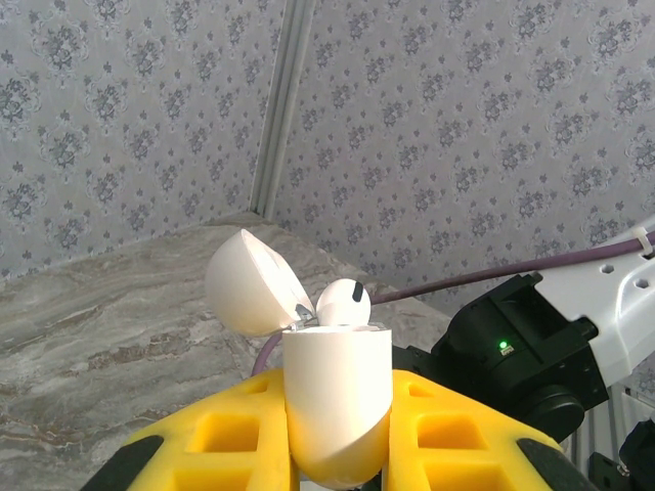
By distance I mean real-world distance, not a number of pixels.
<question>The spot at x=432, y=75 from the spot at x=2, y=130, distance? Tell me briefly.</question>
<answer>Just about 63.6 cm.</answer>
<question>From the camera, how far is the spot at x=76, y=71? Tell me briefly.</question>
<answer>Looks like 51.4 cm.</answer>
<question>what depth is the spot at x=616, y=351 at
Answer in a sentence.</question>
<answer>That's 21.7 cm.</answer>
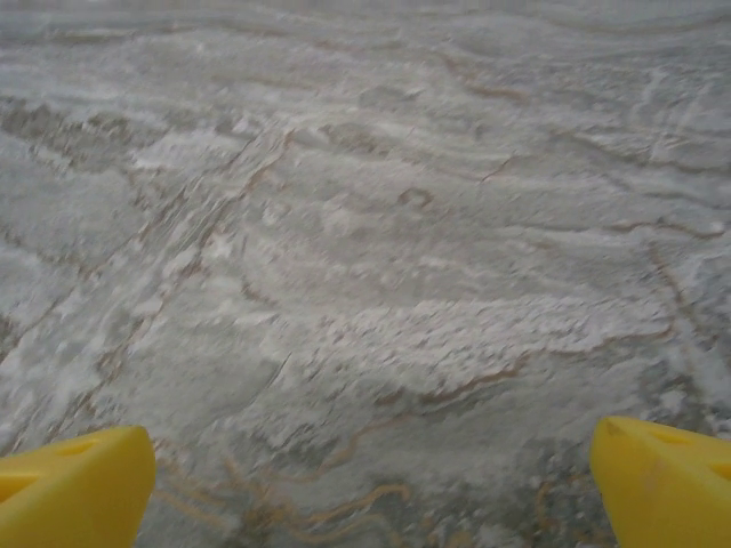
<question>The spot at x=392, y=445 from the spot at x=548, y=466, distance? Tell me briefly.</question>
<answer>Just about 4.7 cm.</answer>
<question>From the camera, how far is the spot at x=392, y=445? Tell me briefly.</question>
<answer>Looks like 13.7 cm.</answer>
<question>what depth is the spot at x=37, y=509 at
Answer in a sentence.</question>
<answer>That's 6.3 cm.</answer>
